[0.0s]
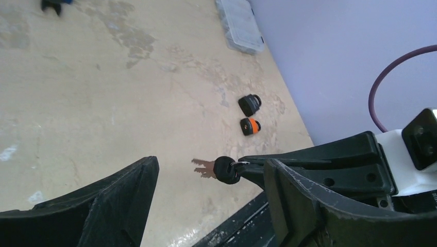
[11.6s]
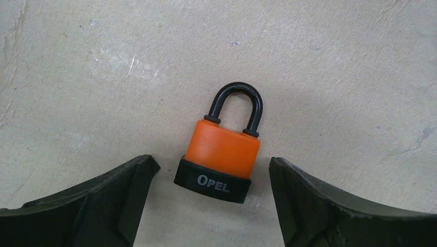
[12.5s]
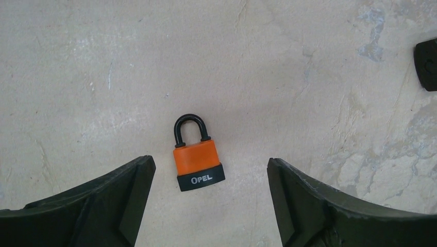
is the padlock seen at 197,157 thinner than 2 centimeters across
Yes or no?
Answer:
No
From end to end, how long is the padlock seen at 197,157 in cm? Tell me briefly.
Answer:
Roughly 7.3 centimeters at its longest.
